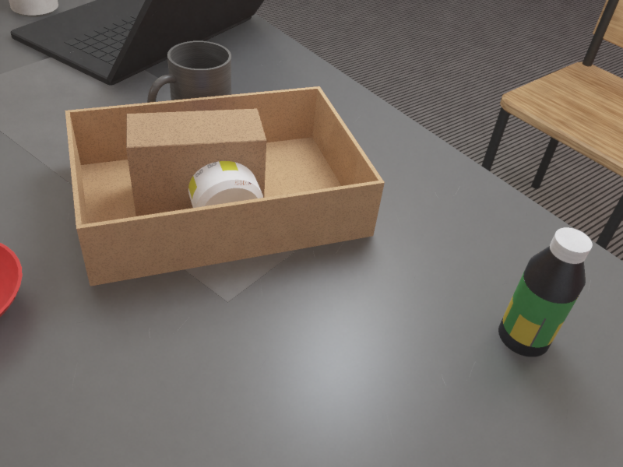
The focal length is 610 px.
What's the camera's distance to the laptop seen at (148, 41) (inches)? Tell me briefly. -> 32.4 inches, roughly.
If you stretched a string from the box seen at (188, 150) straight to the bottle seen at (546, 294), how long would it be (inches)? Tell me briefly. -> Roughly 14.3 inches.
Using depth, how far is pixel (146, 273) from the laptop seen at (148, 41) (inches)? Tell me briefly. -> Close to 14.9 inches.
